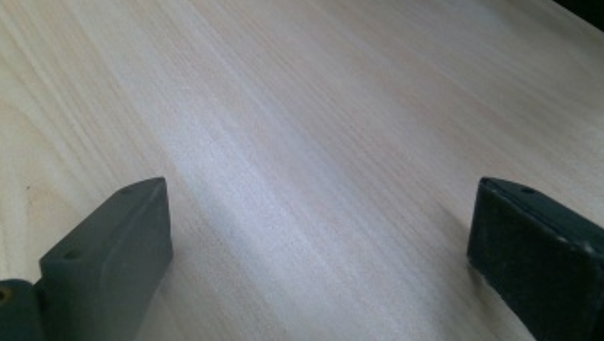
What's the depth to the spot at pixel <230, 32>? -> 0.144m.
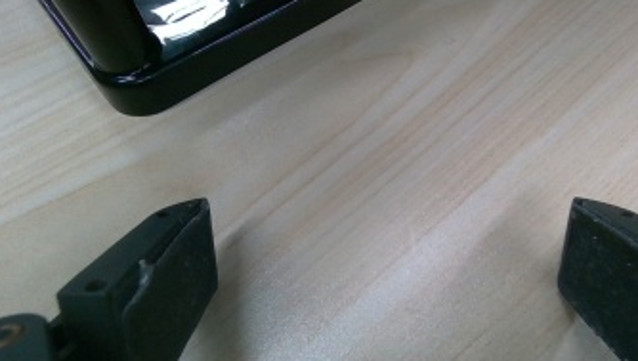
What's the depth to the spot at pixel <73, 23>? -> 0.108m.
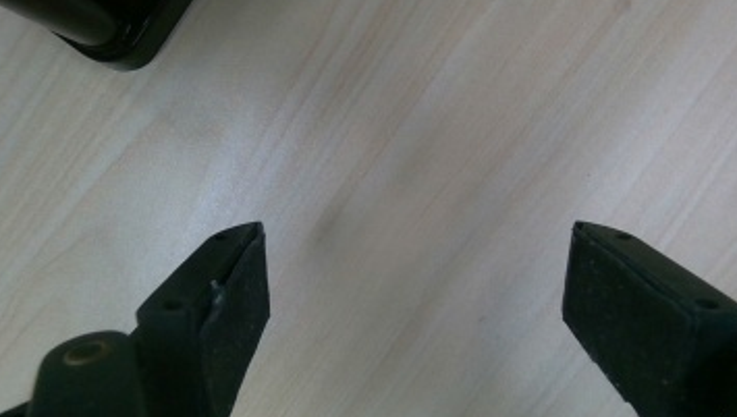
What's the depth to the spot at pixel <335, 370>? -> 0.166m.
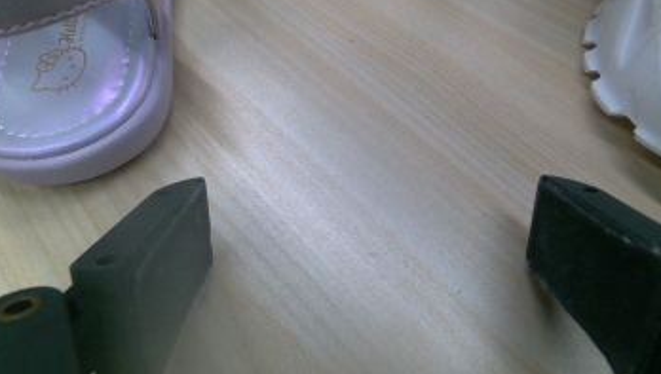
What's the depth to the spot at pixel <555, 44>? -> 0.135m.
